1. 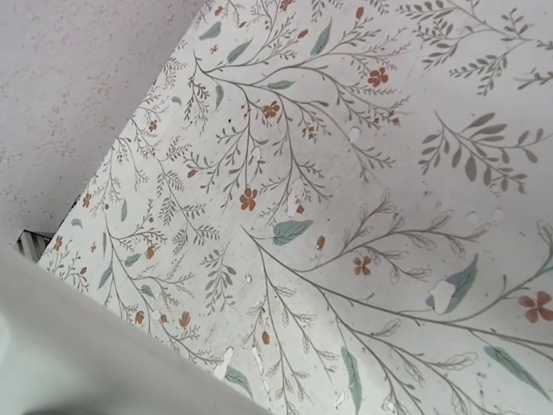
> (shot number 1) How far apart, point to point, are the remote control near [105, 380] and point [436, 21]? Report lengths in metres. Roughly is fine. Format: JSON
{"estimate_m": 0.28}
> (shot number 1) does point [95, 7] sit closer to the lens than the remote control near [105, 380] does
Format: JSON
{"estimate": false}
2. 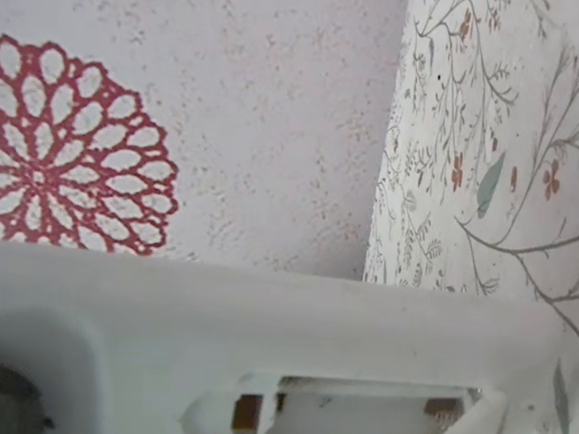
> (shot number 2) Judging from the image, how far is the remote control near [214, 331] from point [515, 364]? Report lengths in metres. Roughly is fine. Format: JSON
{"estimate_m": 0.07}
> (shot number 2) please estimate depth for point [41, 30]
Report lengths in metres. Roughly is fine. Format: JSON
{"estimate_m": 0.58}
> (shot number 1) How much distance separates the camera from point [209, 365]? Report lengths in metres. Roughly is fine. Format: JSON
{"estimate_m": 0.28}
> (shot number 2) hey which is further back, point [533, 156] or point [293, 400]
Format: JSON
{"estimate": "point [533, 156]"}
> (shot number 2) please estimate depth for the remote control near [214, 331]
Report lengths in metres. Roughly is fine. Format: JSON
{"estimate_m": 0.12}
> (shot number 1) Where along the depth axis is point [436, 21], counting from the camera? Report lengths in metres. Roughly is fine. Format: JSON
{"estimate_m": 0.28}
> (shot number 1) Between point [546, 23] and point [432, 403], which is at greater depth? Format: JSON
{"estimate": "point [546, 23]"}
